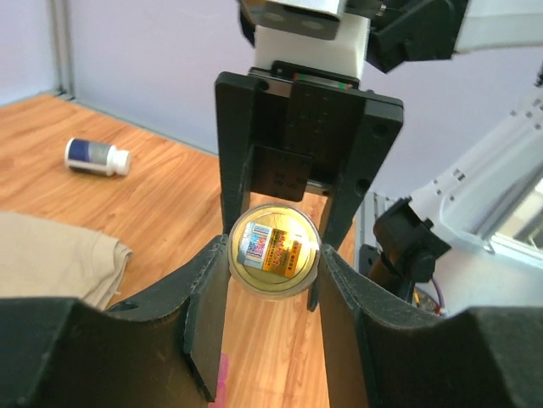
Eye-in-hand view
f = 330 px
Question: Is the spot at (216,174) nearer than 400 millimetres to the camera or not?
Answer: nope

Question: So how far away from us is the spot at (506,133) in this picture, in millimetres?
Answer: ~364 millimetres

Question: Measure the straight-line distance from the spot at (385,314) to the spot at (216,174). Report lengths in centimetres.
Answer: ~59.7 centimetres

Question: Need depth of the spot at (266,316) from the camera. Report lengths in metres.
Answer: ~0.417 metres

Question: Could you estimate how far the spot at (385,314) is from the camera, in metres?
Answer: ~0.072 metres

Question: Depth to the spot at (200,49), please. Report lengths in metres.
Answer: ~0.681 metres

